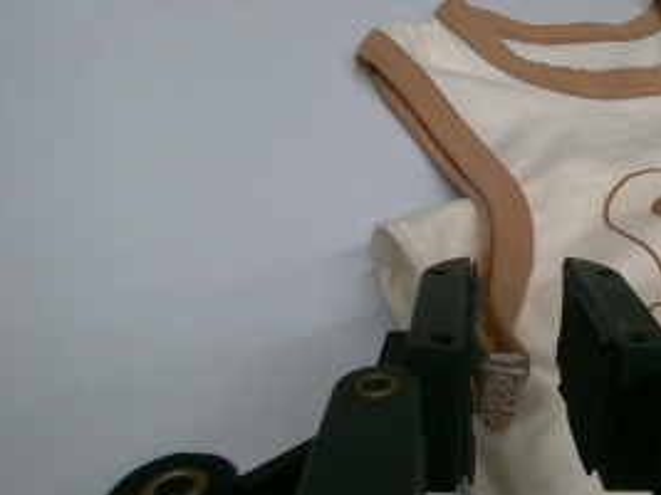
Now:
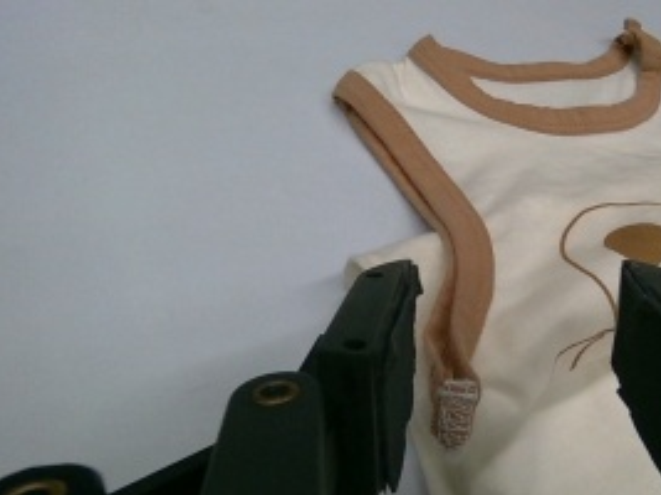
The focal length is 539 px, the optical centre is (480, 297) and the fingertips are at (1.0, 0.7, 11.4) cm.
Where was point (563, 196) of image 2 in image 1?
[604, 162]
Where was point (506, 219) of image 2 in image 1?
[544, 185]
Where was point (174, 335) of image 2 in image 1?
[193, 306]
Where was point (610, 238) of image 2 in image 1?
[658, 205]
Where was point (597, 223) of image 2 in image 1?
[644, 189]
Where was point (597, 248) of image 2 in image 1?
[645, 215]
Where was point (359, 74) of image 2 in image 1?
[384, 34]
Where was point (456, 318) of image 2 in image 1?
[496, 288]
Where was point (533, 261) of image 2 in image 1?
[575, 228]
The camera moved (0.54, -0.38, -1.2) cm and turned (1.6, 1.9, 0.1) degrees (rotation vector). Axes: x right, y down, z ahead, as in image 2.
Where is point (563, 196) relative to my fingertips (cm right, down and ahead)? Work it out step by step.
Same point in image 1: (604, 162)
Lens distortion: small
With the camera's turn undone = (604, 162) rotated by (-1.6, -1.9, -0.1) degrees = (584, 179)
Disparity in x = 584 − 563 = 21 px
Pixels from centre = 584 − 480 = 104 px
Depth = (focal length × move right − pixels from centre × move ahead) / disparity = (539 × 0.54 − 104 × (-1.2)) / 21 = (291.06 − (-124.8)) / 21 = 415.86 / 21 = 19.8 cm
Right of the camera = (x − centre x) × depth / focal length = (563 − 480) × 19.8 / 539 = 3.0 cm
Down from the camera = (y − centre y) × depth / focal length = (196 − 297) × 19.8 / 539 = -3.7 cm
From the fingertips = (right, down, depth) − fingertips = (3.0, -3.7, 19.8) − (1.0, 0.7, 11.4) = (2.0, -4.4, 8.4) cm
Between the fingers? no
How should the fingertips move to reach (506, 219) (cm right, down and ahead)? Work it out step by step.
Same point in image 1: (544, 185)
Lens distortion: small
With the camera's turn undone = (544, 185) rotated by (-1.6, -1.9, -0.1) degrees = (525, 201)
Disparity in x = 525 − 506 = 19 px
Pixels from centre = 525 − 480 = 45 px
Depth = (focal length × move right − pixels from centre × move ahead) / disparity = (539 × 0.54 − 45 × (-1.2)) / 19 = (291.06 − (-54)) / 19 = 345.06 / 19 = 18.2 cm
Right of the camera = (x − centre x) × depth / focal length = (506 − 480) × 18.2 / 539 = 0.9 cm
Down from the camera = (y − centre y) × depth / focal length = (219 − 297) × 18.2 / 539 = -2.6 cm
From the fingertips = (right, down, depth) − fingertips = (0.9, -2.6, 18.2) − (1.0, 0.7, 11.4) = (-0.1, -3.3, 6.8) cm
Between the fingers? no
